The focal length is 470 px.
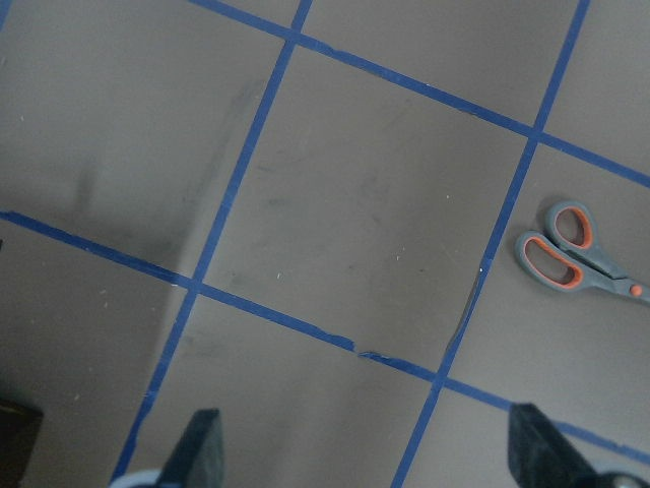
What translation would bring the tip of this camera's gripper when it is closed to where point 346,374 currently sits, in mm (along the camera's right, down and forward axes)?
(6, 58, 264)

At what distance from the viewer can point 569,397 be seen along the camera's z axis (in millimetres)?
434

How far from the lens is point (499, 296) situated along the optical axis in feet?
1.405

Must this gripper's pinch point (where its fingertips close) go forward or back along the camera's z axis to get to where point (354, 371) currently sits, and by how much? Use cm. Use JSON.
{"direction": "forward", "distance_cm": 26.4}

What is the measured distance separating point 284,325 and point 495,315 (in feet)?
0.626

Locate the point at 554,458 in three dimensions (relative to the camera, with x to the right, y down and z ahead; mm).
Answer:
(56, 52, 116)

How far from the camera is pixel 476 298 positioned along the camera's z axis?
427 millimetres

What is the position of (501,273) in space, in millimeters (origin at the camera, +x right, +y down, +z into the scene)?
(159, 25, 428)

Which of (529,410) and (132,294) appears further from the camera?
(132,294)

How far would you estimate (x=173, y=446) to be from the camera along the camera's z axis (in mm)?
420

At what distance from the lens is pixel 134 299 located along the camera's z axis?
1.359 feet

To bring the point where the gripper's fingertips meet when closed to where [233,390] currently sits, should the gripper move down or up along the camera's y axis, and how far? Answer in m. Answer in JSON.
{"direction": "down", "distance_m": 0.072}

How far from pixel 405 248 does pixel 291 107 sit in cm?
16.0

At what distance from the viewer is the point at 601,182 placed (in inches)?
16.89

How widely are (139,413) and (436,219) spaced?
31.6 centimetres

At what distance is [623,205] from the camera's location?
16.96 inches

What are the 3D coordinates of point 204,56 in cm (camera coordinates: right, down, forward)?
(-10.6, -16.5, 41.0)

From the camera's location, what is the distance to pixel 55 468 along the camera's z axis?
0.416 m

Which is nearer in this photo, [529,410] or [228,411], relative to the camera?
[529,410]

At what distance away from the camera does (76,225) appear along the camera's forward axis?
0.410m

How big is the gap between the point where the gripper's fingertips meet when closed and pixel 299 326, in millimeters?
264

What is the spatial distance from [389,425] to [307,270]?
6.26 inches

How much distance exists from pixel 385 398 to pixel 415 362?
42 millimetres

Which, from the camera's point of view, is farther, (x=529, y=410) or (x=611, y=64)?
(x=611, y=64)

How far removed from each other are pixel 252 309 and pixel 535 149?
292 millimetres
